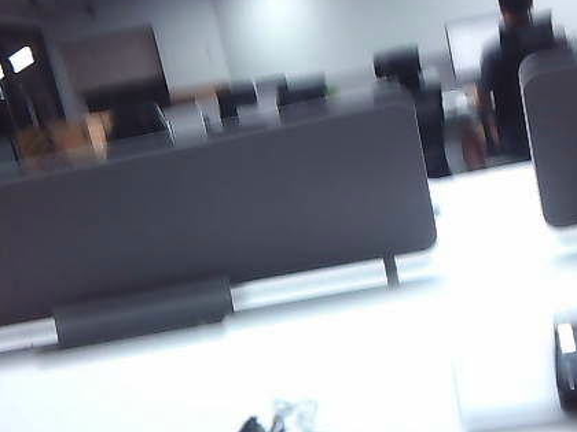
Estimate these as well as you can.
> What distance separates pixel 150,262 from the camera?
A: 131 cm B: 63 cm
A: 131 cm
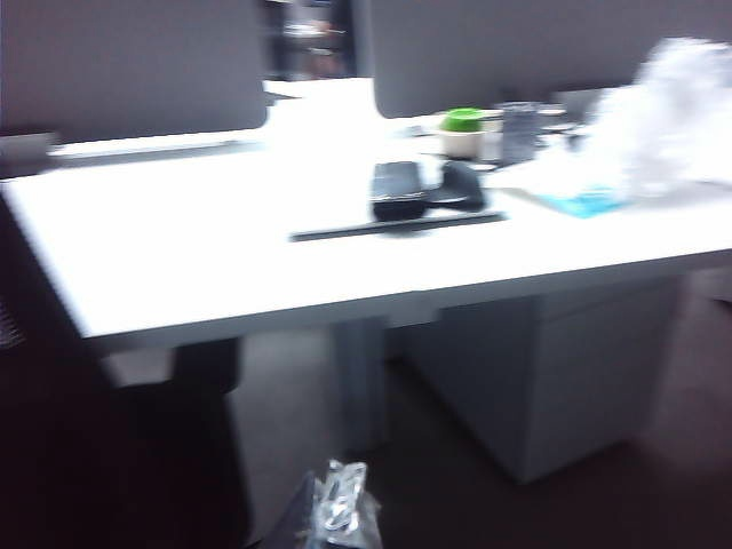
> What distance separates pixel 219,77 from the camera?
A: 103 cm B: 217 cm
A: 103 cm
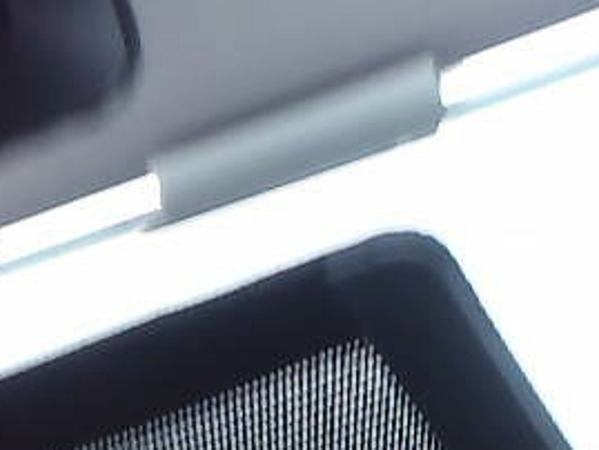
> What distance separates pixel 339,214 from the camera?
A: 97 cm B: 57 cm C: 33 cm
A: 97 cm
